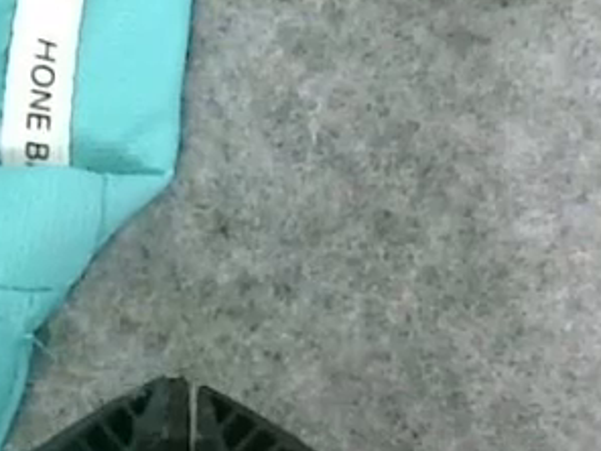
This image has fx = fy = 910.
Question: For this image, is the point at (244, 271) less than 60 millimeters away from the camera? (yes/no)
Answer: No.

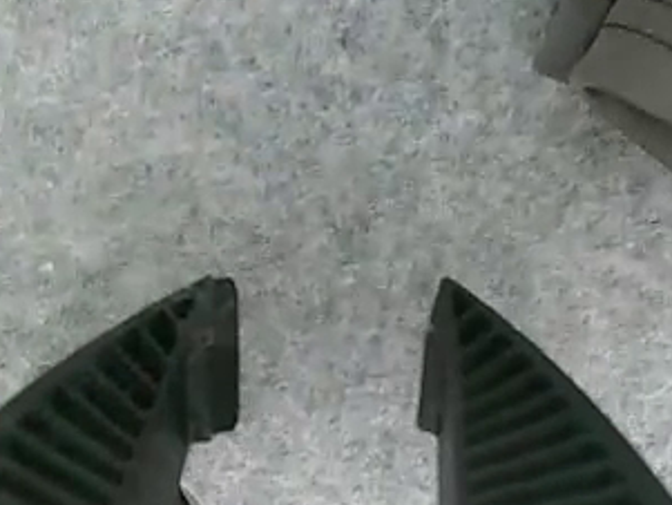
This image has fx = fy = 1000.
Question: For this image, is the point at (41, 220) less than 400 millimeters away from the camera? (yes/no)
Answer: Yes.

